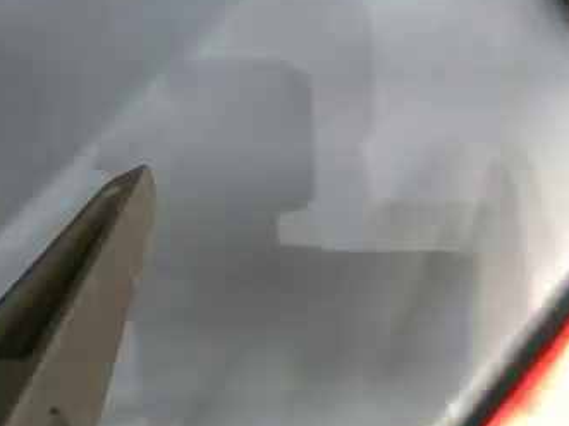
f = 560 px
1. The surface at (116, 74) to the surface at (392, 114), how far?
0.088 meters
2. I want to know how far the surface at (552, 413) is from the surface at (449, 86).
0.100 meters
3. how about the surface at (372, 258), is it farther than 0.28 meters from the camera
No
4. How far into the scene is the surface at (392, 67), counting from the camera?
0.174 meters
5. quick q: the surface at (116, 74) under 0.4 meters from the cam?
Yes
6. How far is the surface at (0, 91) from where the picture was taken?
0.185 meters
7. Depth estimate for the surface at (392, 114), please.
0.170 meters
